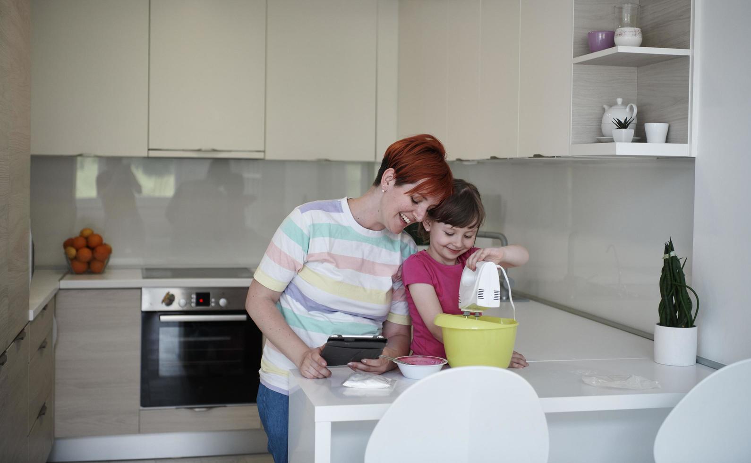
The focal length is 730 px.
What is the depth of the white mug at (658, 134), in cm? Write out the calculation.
Endpoints: (644, 128), (669, 128)
Real size ~ 6.6 cm
Size in the image = 669 - 644 = 25 px
Distance = focal length * real size / size in the image = 730 * 6.6 / 25 = 192.7 cm
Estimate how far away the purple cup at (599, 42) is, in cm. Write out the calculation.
Endpoints: (587, 41), (614, 41)
Real size ~ 7.3 cm
Size in the image = 614 - 587 = 27 px
Distance = focal length * real size / size in the image = 730 * 7.3 / 27 = 197.4 cm
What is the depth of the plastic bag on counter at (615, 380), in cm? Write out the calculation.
Endpoints: (581, 380), (658, 383)
Real size ~ 17.1 cm
Size in the image = sqrt((658 - 581)**2 + (383 - 380)**2) = 77 px
Distance = focal length * real size / size in the image = 730 * 17.1 / 77 = 162.1 cm
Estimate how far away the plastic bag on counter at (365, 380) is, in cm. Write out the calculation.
Endpoints: (344, 381), (394, 382)
Real size ~ 10.5 cm
Size in the image = sqrt((394 - 344)**2 + (382 - 381)**2) = 50 px
Distance = focal length * real size / size in the image = 730 * 10.5 / 50 = 153.3 cm
